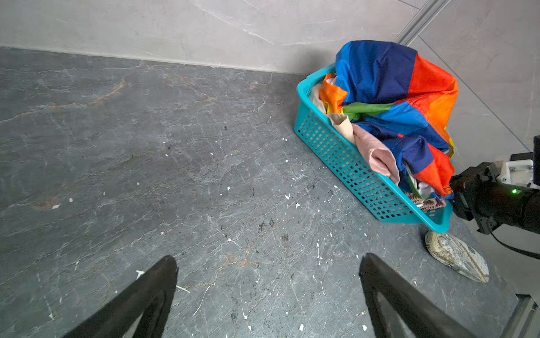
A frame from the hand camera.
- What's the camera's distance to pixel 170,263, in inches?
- It's 3.6 in away.
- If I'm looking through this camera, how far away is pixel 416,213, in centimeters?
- 32.3 cm.
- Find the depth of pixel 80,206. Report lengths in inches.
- Somewhere near 9.5 in.
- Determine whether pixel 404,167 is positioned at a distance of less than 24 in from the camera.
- Yes
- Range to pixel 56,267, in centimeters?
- Estimated at 21.1 cm.
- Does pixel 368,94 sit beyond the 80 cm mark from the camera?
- No
